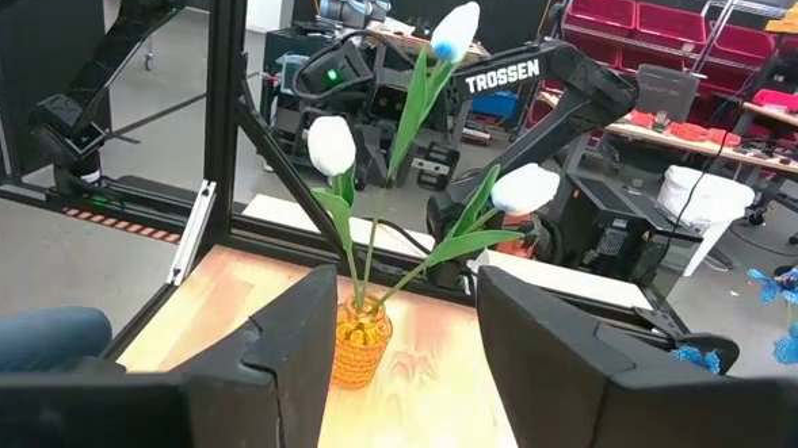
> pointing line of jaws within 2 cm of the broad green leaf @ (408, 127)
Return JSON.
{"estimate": false}
